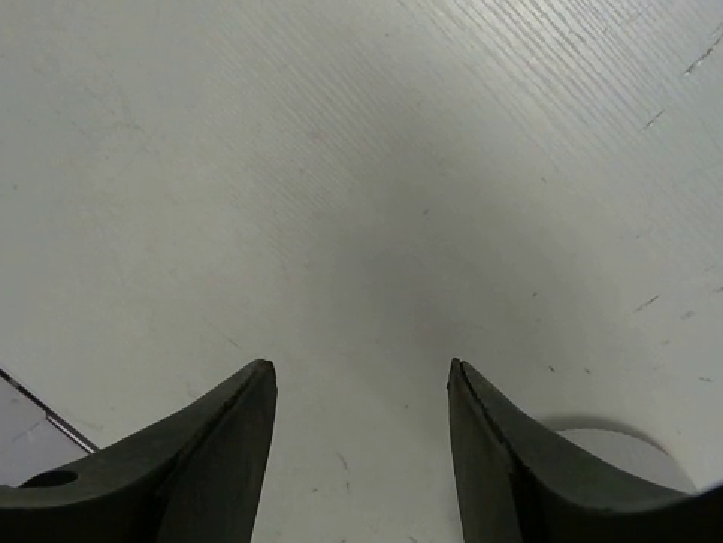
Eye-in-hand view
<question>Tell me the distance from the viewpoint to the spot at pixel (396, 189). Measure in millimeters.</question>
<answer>344 mm</answer>
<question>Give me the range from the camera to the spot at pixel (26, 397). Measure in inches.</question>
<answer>17.6 in</answer>
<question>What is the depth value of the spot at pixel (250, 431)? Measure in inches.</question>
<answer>4.8 in</answer>
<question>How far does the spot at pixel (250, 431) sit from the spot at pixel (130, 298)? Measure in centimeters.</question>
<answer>31.2 cm</answer>
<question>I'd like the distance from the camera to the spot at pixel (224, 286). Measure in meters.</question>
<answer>0.386 m</answer>
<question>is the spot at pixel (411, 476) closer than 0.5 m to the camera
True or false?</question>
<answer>True</answer>
